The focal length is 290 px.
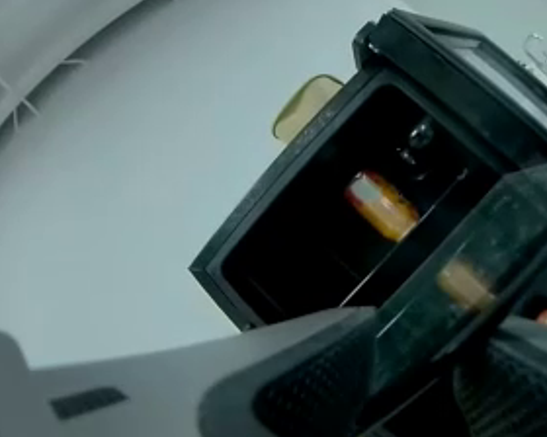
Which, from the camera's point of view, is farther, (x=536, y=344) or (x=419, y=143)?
(x=419, y=143)

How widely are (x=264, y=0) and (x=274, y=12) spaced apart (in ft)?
0.41

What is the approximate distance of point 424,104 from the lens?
0.862 feet

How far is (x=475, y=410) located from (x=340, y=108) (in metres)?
0.30

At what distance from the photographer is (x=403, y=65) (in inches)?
9.38

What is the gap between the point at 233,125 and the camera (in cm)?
126.8

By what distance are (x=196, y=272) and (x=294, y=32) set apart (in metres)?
1.35

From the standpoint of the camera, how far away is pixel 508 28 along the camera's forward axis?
1324 millimetres

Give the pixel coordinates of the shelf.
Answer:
(512, 237)

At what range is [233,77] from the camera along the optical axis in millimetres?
1330

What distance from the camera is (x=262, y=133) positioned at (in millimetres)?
1226

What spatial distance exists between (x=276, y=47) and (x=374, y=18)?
543 mm

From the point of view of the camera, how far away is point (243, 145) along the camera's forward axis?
1234mm

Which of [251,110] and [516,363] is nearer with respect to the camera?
[516,363]

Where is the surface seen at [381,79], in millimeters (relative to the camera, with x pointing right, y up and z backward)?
(109, 154, -285)

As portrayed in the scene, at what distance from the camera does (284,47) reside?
1.32 meters

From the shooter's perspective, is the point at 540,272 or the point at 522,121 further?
the point at 522,121

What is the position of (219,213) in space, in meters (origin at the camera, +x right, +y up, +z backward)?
(-0.202, 0.017, -1.198)
